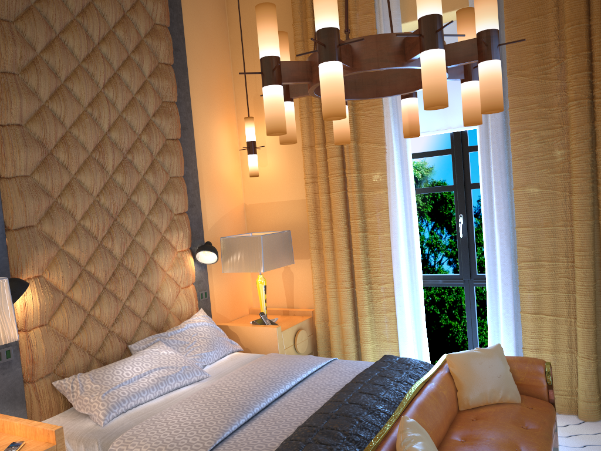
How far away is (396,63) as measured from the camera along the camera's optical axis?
2.02 meters

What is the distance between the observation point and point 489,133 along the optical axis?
381 cm

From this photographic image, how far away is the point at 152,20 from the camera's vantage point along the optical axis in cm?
396

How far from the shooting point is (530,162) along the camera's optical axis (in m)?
3.64

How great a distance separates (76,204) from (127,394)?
122cm

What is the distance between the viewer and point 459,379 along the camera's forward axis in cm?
304

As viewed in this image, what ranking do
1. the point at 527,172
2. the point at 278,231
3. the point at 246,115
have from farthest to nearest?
the point at 246,115 > the point at 278,231 > the point at 527,172

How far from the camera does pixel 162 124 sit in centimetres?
399

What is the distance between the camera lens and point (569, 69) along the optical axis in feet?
11.2

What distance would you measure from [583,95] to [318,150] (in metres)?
1.95

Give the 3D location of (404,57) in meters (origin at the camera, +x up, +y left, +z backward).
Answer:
(0.70, -0.40, -2.02)

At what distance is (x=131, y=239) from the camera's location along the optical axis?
12.1 ft

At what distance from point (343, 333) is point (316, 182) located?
4.29ft

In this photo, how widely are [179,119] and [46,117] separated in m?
1.24

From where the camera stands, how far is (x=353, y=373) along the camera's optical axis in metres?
3.29

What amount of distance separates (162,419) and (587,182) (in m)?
3.01

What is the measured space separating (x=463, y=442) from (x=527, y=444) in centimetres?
30

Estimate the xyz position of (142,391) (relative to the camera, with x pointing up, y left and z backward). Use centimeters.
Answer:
(-92, 93, -308)

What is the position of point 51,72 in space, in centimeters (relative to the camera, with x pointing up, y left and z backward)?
(100, 152, -318)

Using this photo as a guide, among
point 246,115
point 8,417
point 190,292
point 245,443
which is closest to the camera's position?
point 245,443

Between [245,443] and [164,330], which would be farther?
[164,330]

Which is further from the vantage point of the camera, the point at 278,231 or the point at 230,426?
the point at 278,231

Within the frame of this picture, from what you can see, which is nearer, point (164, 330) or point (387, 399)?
point (387, 399)
